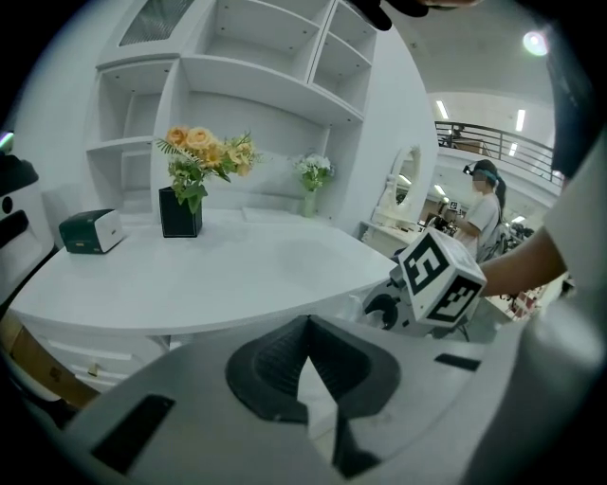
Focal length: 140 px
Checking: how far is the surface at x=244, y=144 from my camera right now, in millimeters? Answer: around 230 mm
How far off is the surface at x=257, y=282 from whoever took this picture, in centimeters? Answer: around 23.0 cm
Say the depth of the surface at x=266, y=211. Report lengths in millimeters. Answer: around 666 mm
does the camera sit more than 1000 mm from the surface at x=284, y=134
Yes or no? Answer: no
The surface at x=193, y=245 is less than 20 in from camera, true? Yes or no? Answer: yes
